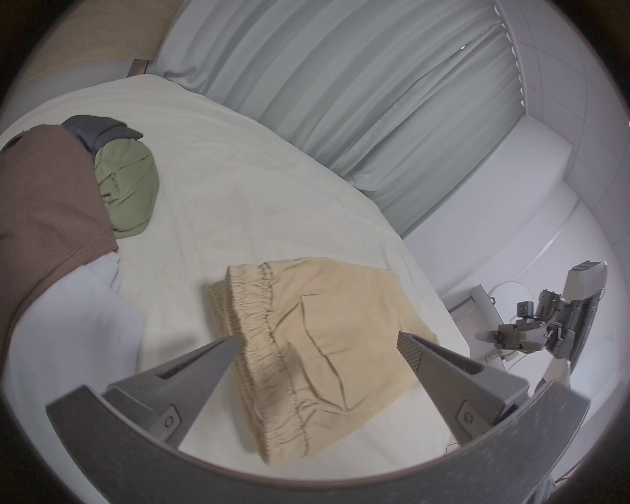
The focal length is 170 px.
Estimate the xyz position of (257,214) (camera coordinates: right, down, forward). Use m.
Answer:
(-0.098, -0.066, 0.278)

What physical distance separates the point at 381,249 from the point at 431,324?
1.070 feet

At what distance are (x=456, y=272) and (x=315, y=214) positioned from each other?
2216 millimetres

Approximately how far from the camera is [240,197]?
27.6 cm

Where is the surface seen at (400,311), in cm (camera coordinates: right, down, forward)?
(20.0, 13.6, 36.0)

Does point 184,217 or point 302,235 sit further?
point 302,235

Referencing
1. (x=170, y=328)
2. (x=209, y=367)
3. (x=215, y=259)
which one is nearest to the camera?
(x=209, y=367)

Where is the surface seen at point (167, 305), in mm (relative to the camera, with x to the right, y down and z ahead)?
(-129, 47, 116)

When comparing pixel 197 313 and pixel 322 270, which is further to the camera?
pixel 322 270

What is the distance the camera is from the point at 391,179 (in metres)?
1.377

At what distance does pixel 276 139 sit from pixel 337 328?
0.942 meters

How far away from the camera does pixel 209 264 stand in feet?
0.556

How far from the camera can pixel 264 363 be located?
10.4 cm

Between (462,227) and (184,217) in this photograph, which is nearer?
(184,217)

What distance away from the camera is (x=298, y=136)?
98.2cm

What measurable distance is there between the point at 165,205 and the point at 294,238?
8.07 inches

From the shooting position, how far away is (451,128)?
1.030 m

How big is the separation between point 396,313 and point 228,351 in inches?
13.31

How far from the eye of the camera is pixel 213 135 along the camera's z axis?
0.362 metres

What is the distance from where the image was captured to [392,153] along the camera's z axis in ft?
3.875

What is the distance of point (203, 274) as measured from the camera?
6.26 inches

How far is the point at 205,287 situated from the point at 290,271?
3.54 inches

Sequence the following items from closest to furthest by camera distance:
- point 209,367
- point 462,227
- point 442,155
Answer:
1. point 209,367
2. point 442,155
3. point 462,227
